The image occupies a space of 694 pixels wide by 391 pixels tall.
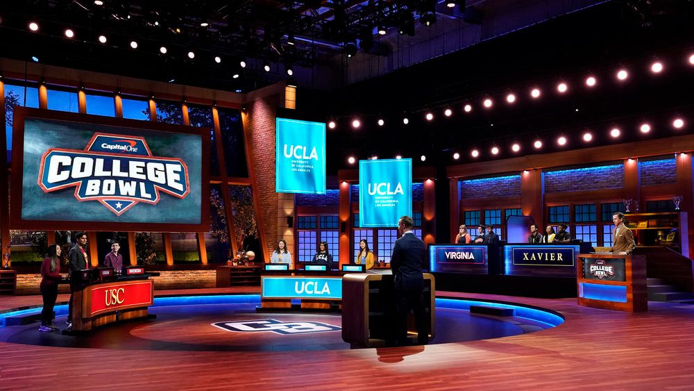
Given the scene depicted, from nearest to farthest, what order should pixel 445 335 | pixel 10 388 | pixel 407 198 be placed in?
pixel 10 388 < pixel 445 335 < pixel 407 198

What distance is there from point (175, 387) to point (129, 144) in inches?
400

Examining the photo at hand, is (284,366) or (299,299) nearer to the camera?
(284,366)

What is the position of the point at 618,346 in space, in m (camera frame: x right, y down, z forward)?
(2.55, 1.42, 5.79)

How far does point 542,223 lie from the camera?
48.3 feet

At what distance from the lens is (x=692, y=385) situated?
4.12 meters

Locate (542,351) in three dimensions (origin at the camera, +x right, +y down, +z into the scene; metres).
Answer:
(1.74, 1.39, 5.48)

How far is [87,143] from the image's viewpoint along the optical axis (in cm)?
1277

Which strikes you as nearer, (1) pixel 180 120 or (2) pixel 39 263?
(2) pixel 39 263

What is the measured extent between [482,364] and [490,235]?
8.46 metres

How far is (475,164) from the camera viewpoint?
16125 millimetres

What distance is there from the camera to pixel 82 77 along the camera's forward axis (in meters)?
14.1

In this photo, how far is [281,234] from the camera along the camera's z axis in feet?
50.6

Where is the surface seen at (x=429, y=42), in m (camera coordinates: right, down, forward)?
(2.16, -3.99, 16.02)

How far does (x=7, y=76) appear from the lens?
524 inches

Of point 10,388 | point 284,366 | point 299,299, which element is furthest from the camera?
point 299,299

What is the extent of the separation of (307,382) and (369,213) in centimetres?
1173

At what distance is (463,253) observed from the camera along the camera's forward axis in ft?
43.8

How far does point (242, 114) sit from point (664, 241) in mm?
10582

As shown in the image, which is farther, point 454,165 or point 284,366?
point 454,165

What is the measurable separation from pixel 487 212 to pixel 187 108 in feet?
27.4

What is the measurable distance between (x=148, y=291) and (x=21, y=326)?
2007 millimetres

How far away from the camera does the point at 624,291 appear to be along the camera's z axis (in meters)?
8.94
